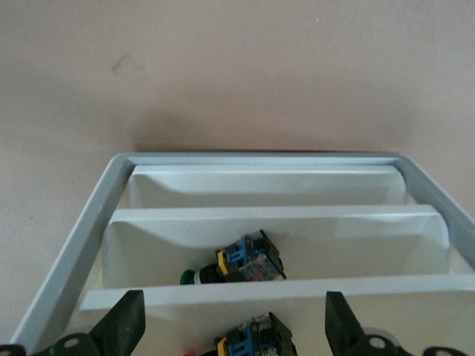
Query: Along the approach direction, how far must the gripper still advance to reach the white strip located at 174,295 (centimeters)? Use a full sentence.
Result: Measured along the approach axis, the fingertips are short of the white strip located at 174,295 by 0.5 cm.
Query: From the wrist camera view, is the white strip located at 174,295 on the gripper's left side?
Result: Yes
